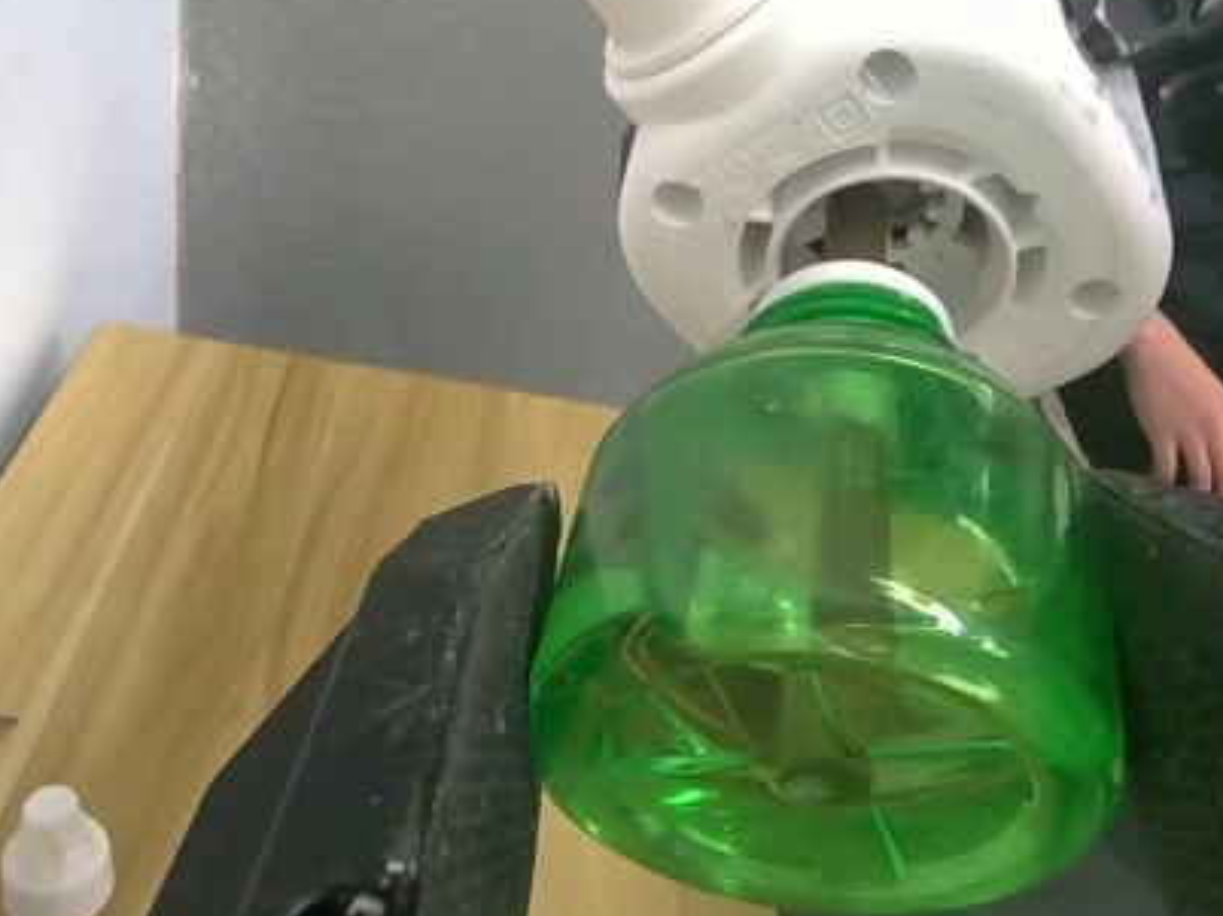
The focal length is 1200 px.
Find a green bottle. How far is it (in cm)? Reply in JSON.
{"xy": [822, 683], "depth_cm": 7.8}
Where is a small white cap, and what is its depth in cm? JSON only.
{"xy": [59, 871], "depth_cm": 30.6}
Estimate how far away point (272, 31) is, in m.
0.68
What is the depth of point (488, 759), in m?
0.07
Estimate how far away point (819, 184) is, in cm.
12.0
